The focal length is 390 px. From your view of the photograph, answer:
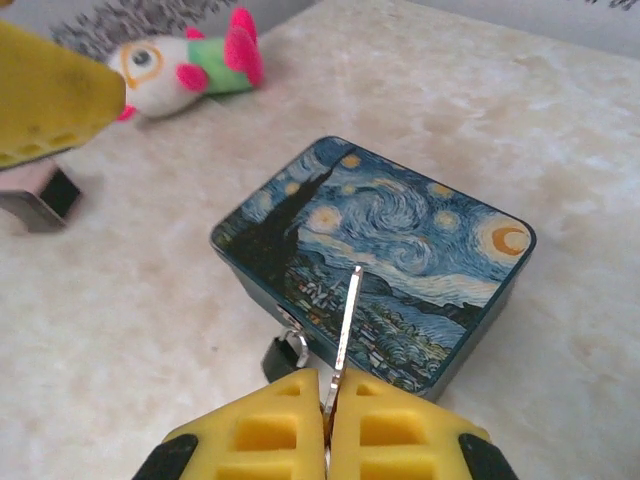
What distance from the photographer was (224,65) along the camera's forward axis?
0.461 meters

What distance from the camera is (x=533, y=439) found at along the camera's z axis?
9.01 inches

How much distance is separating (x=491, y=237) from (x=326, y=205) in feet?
0.345

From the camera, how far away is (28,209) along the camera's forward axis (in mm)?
389

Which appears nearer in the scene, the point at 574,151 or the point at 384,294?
the point at 384,294

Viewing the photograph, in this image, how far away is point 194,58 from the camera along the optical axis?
18.30 inches

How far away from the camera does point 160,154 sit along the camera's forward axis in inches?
18.25

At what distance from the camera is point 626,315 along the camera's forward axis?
261 mm

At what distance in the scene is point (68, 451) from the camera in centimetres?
27.2

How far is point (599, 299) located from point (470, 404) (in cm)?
12.0

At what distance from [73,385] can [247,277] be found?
18.0cm

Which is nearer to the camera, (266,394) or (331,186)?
(266,394)

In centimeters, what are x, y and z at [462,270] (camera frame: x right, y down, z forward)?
(7.9, 1.5, 21.9)

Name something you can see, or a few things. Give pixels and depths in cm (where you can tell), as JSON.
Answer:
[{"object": "key", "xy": [347, 316]}, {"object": "padlock", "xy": [283, 352], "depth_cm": 25.8}]

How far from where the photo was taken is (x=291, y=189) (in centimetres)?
28.2

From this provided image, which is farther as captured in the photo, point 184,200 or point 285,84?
point 285,84

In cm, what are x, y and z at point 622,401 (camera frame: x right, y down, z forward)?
(18.0, 9.4, 23.2)

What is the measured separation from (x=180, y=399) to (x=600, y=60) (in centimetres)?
52.9
